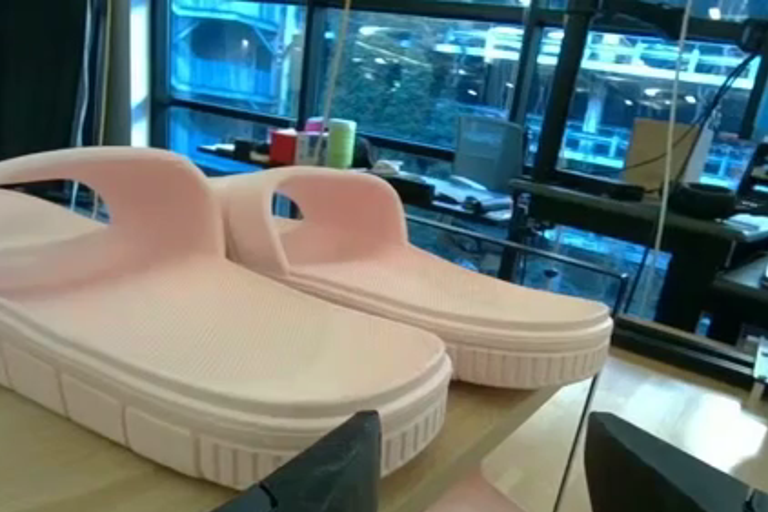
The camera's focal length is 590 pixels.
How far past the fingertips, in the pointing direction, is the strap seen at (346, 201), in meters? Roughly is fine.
0.20 meters.
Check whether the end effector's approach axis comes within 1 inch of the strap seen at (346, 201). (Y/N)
N.
